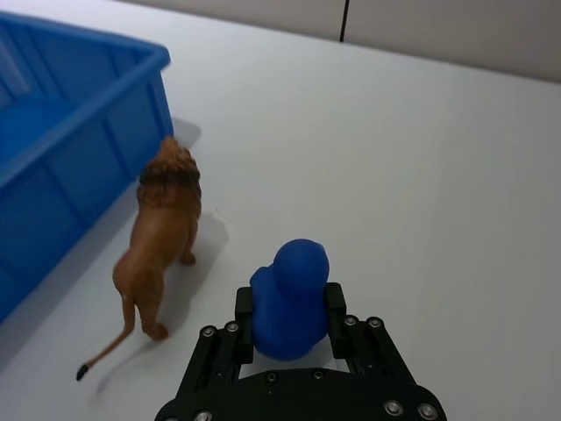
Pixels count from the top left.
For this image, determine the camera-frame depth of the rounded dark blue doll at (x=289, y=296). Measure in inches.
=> About 6.0 inches
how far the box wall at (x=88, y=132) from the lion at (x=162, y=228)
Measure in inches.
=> About 3.2 inches
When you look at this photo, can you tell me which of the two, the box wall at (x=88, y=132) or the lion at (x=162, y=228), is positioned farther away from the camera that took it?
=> The box wall
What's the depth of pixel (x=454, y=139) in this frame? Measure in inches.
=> About 11.8 inches
